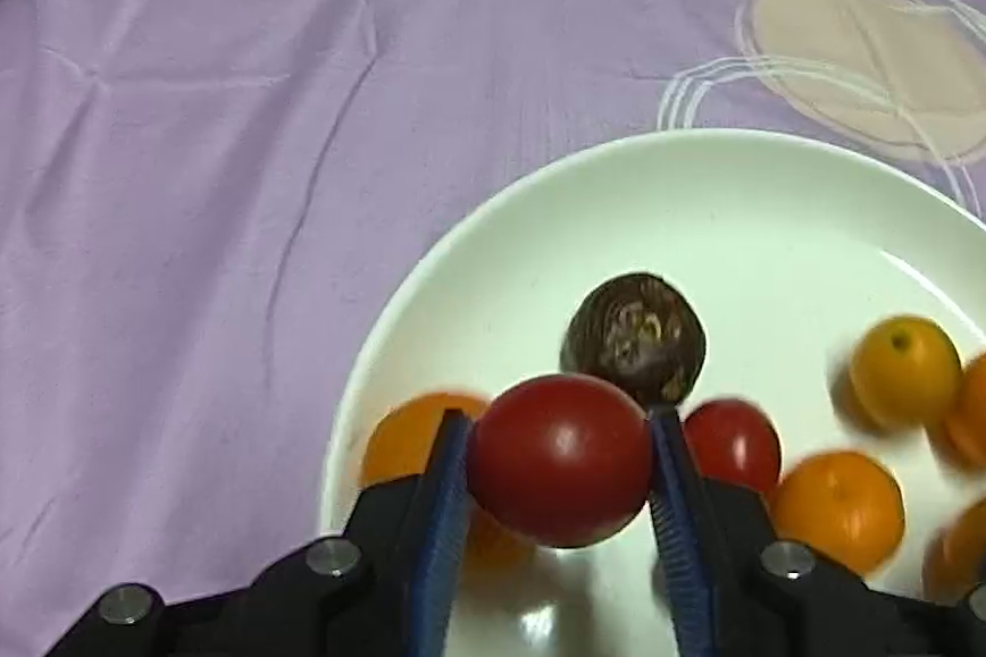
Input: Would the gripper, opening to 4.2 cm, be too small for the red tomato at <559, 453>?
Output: No
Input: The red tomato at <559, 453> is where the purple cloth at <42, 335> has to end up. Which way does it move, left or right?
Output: Right
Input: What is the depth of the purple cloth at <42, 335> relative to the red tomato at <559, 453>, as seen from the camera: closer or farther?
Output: Farther
